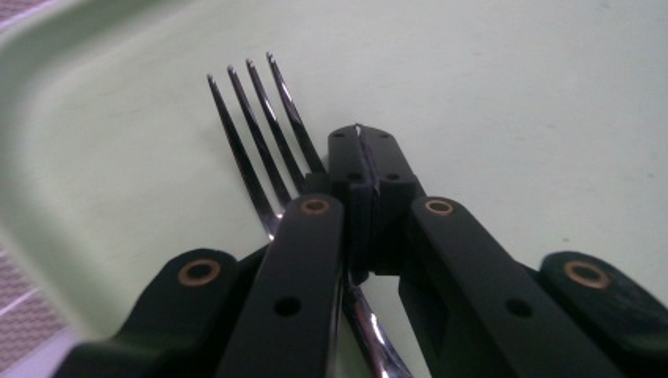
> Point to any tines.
(260, 134)
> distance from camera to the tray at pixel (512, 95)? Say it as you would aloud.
Thirteen centimetres.
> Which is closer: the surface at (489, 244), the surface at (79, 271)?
The surface at (489, 244).
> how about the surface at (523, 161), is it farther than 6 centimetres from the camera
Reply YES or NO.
YES.
